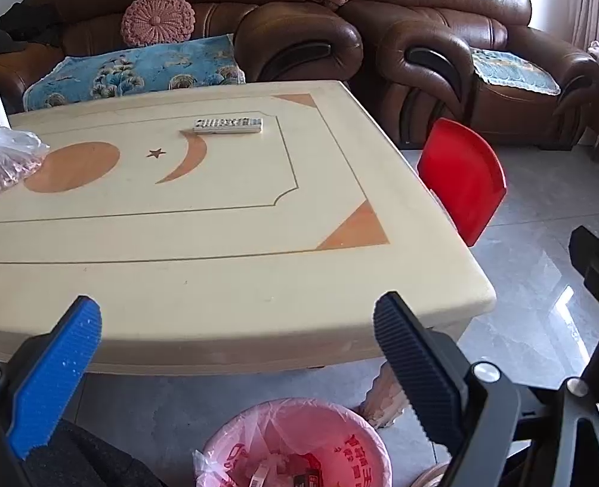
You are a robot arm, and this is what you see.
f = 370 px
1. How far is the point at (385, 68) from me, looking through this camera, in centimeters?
Maybe 134 centimeters.
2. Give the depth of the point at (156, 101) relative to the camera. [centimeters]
Somewhere near 84 centimeters.
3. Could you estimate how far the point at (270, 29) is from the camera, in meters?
The depth is 1.18 meters.
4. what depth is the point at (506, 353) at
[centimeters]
Maybe 85 centimeters.
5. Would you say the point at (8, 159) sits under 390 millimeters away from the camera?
no
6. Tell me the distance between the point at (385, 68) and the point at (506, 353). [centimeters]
They're about 112 centimeters apart.
